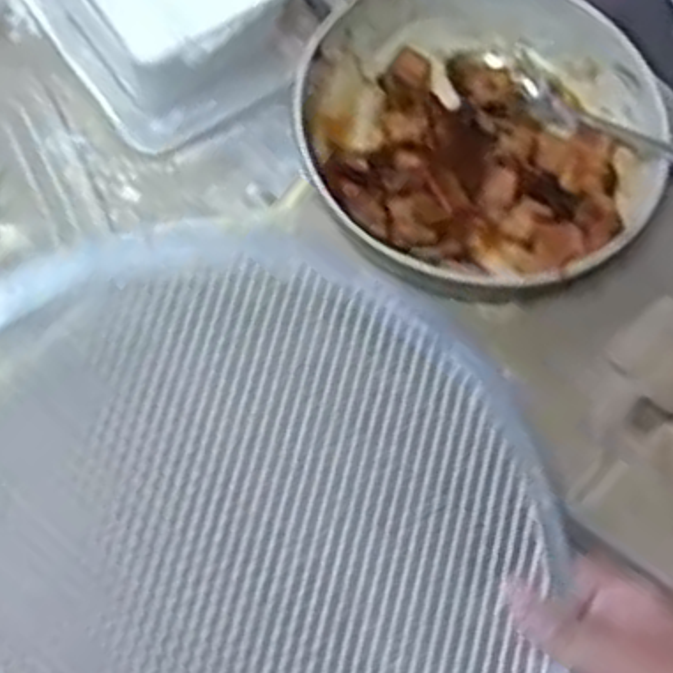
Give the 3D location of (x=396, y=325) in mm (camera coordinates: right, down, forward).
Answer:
(26, -5, 530)

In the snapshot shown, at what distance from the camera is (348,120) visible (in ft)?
2.288

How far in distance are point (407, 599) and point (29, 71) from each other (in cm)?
37.9

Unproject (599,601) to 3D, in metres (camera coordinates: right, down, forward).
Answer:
(0.103, 0.104, 0.494)

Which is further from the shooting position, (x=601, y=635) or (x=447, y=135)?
(x=447, y=135)

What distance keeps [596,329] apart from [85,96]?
31.6 centimetres

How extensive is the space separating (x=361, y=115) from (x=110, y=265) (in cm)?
17.6

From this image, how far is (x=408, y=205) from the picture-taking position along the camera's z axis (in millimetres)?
663

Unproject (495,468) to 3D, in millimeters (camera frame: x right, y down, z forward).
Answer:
(65, 54, 511)

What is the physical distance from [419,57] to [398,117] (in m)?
0.049

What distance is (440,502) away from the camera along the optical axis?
1.697ft

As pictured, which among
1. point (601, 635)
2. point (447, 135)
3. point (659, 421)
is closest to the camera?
point (601, 635)

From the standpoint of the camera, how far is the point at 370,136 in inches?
27.15

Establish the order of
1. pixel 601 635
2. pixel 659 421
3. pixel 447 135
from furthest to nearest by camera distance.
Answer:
pixel 447 135, pixel 659 421, pixel 601 635

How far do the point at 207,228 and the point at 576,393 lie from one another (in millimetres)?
216

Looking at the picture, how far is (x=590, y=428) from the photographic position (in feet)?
2.125

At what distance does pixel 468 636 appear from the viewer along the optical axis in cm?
50.1

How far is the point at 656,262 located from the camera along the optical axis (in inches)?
26.35

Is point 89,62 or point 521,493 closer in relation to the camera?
point 521,493

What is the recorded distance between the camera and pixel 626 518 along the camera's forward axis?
0.628 metres

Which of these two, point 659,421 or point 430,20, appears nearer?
point 659,421

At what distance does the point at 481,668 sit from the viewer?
495mm

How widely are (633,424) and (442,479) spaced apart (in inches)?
5.96
